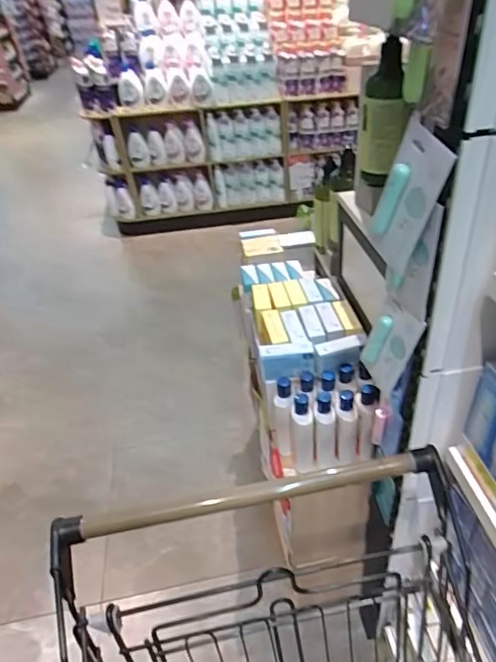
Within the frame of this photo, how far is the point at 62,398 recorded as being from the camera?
2.15 metres

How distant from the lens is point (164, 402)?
2128 millimetres

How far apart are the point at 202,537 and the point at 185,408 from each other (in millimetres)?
681

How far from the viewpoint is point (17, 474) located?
184.5 cm

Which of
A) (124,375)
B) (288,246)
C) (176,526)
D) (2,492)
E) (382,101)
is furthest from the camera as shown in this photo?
(124,375)

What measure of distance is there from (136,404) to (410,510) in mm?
1525

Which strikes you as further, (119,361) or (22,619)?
(119,361)

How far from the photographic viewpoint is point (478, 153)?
19.74 inches

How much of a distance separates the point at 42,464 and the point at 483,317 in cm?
173.0

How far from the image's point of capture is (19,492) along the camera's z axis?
173.2 cm

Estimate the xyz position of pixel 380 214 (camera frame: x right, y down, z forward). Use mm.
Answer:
(153, -129, 564)

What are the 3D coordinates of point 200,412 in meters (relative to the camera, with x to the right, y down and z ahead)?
(-0.195, 0.356, 2.040)

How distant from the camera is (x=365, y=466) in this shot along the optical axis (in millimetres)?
558

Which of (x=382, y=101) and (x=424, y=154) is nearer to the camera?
(x=424, y=154)

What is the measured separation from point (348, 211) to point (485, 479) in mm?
578

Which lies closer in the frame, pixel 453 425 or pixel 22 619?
pixel 453 425

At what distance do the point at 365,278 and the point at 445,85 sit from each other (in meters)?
0.79

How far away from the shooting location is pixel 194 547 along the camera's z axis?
145.4 centimetres

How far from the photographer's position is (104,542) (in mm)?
1466

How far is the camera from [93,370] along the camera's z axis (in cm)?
232.5

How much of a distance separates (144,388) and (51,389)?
1.308ft

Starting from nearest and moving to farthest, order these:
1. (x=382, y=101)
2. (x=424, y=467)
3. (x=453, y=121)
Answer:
(x=453, y=121)
(x=424, y=467)
(x=382, y=101)

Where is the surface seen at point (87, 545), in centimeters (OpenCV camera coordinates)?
(-49.1, 66.2, 145.3)
